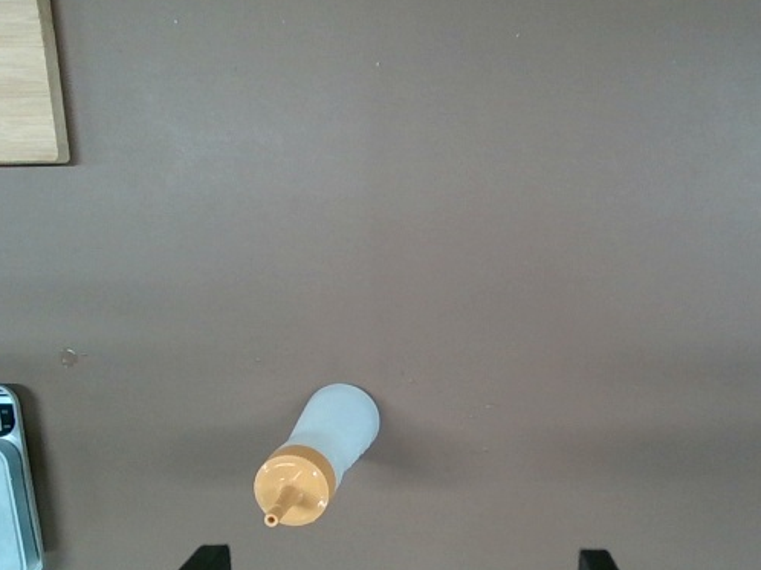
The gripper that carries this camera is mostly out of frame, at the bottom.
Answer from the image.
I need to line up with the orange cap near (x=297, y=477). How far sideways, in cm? Roughly 8.9 cm left.
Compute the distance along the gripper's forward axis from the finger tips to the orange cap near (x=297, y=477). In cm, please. 23.1 cm or so.
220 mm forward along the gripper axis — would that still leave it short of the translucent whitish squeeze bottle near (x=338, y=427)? yes
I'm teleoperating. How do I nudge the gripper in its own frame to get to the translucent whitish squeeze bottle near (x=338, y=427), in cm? In the gripper's frame, the offset from the fingertips to the translucent whitish squeeze bottle near (x=338, y=427) is 7.4 cm left, 4.0 cm down and 30.6 cm forward.
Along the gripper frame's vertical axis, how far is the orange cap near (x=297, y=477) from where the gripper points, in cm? For the arm to point straight at the orange cap near (x=297, y=477), its up/down shift in the gripper frame is 5.6 cm down.
